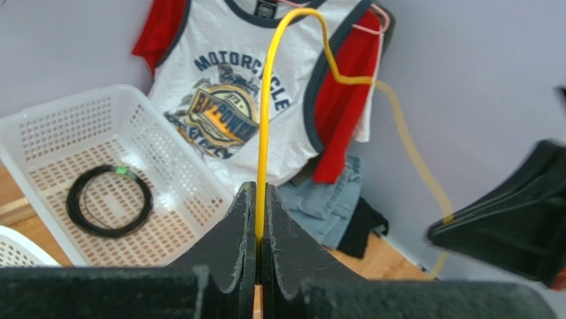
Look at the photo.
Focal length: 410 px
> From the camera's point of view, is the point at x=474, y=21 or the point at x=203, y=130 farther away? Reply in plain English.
The point at x=203, y=130 lies farther out.
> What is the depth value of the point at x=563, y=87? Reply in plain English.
Somewhere near 30.9 centimeters.
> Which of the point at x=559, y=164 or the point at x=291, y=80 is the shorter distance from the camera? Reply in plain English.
That would be the point at x=559, y=164.
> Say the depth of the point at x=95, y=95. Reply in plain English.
Approximately 70.2 centimeters.
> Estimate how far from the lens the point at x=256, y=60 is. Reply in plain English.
The depth is 73.8 centimeters.
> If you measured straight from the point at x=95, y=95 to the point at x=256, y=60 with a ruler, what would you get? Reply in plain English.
Somewhere around 29.4 centimeters.
